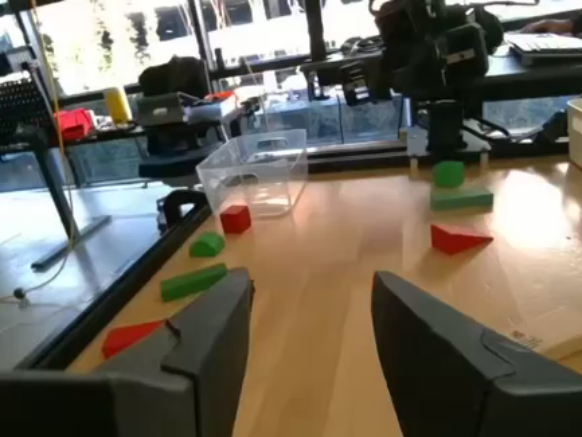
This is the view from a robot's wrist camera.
Can you tell me the distance from the gripper's fingers to the red block at x=452, y=238, in m? Return JSON.
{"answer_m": 0.397}
